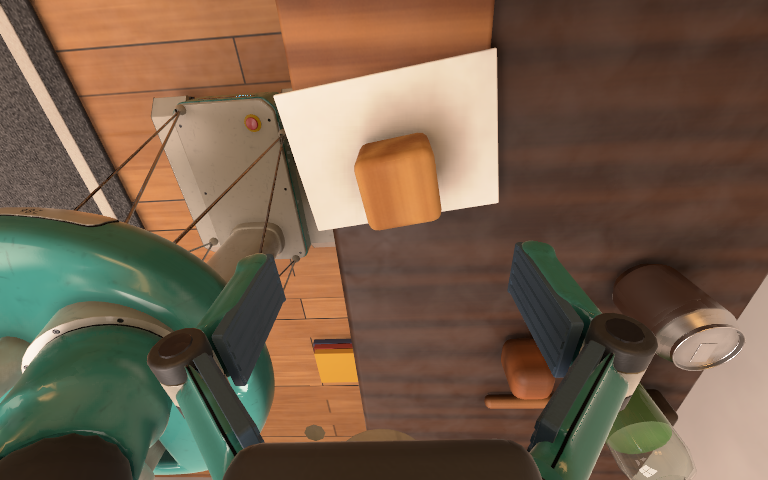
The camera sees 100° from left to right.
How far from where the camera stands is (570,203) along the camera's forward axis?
1.044 feet

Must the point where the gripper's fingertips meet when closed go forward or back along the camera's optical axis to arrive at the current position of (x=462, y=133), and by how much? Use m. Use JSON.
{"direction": "forward", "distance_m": 0.140}

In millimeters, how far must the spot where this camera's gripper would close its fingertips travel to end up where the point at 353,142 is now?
179

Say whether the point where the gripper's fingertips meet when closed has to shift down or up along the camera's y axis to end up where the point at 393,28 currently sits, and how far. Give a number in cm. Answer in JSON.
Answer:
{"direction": "up", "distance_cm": 17.1}

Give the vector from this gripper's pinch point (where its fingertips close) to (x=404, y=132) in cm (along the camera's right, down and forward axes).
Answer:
(1.4, -10.5, 14.1)

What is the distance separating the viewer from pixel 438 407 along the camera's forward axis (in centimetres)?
49.6

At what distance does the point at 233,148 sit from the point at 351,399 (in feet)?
5.116

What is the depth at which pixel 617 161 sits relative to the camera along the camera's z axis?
29.6 cm

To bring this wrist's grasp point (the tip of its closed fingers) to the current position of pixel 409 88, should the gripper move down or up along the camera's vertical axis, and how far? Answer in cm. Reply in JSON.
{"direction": "up", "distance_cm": 13.4}

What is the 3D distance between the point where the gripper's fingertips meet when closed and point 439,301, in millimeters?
267

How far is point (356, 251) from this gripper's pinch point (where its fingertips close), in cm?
22.2

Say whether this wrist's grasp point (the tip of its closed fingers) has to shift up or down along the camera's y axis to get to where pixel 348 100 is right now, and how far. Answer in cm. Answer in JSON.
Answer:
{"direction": "up", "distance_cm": 12.7}

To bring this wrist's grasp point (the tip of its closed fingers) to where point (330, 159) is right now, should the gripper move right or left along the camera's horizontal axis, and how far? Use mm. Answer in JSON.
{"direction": "left", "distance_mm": 52}

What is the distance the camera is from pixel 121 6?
3.130 feet

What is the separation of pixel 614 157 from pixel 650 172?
40mm

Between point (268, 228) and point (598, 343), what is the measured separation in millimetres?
1045

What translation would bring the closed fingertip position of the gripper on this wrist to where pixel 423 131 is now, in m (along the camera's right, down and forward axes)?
(0.030, -0.106, 0.140)

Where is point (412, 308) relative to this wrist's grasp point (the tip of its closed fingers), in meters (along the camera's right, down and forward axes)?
(0.031, 0.071, 0.259)

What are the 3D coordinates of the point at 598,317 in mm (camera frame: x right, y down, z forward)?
(60, 22, 89)

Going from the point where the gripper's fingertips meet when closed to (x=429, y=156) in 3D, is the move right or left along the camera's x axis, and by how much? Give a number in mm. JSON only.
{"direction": "right", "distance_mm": 28}
